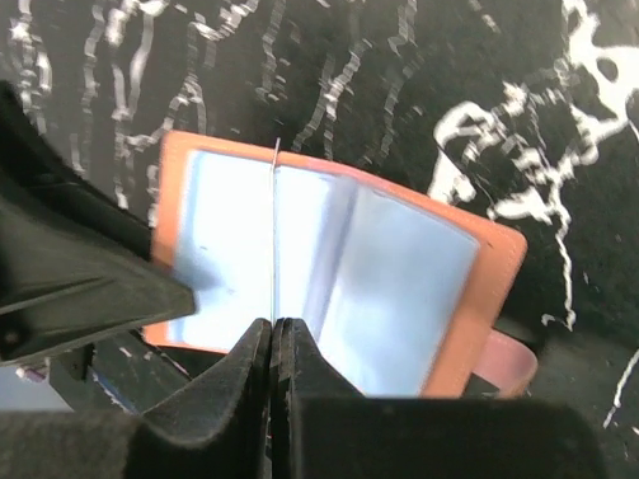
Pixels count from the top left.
**Question:** Report the depth value at the spot at [404, 126]. Give it in mm. Number only.
**Answer:** 206

**Question:** Of the spot at [610, 437] and the spot at [212, 95], which is a longer way from the camera?
**Answer:** spot at [212, 95]

**Question:** Range to the spot at [572, 229] (mm)? Number only.
**Answer:** 177

